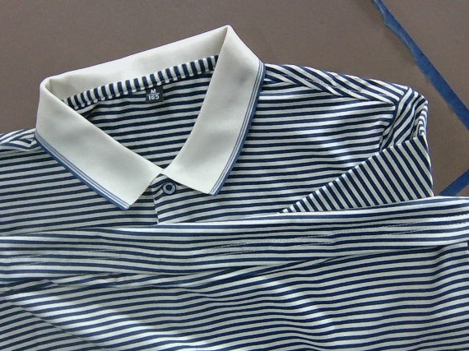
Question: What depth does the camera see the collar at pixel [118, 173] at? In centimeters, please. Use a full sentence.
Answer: From the viewpoint of this photo, the collar at pixel [118, 173] is 31.0 centimeters away.

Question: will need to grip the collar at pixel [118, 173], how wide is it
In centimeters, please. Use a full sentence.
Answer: Edge to edge, the collar at pixel [118, 173] spans 10.6 centimeters.

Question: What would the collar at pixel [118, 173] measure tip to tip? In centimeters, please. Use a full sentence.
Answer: At full length, the collar at pixel [118, 173] measures close to 16.9 centimeters.

